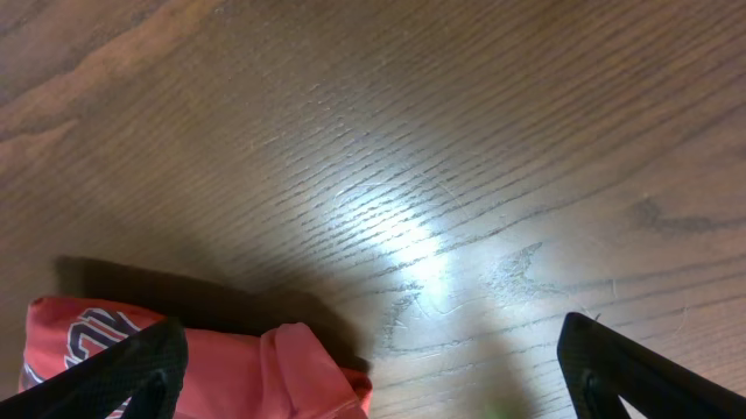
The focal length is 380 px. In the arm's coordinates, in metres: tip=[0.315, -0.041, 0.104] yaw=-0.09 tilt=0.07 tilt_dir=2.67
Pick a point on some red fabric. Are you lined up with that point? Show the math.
Red fabric: pixel (271, 376)
Where the gripper would land: (384, 187)
Offset right in the image ≈ -0.064 m
Offset up in the image ≈ -0.107 m
Image right, in the arm's axes = (cos(yaw), sin(yaw)) = (cos(-0.09), sin(-0.09)) = (0.996, -0.090)
Image up, in the arm's axes = (-sin(yaw), cos(yaw)) = (0.090, 0.996)
Move = offset right × image right + offset up × image up = -0.064 × (0.996, -0.090) + (-0.107) × (0.090, 0.996) = (-0.073, -0.101) m
Target = tip + move = (0.315, -0.041) + (-0.073, -0.101) = (0.242, -0.142) m
Length of the move = √((-0.073)² + (-0.101)²) = 0.125 m
Lined up (within 0.02 m)? 0.125 ≥ 0.02, so no
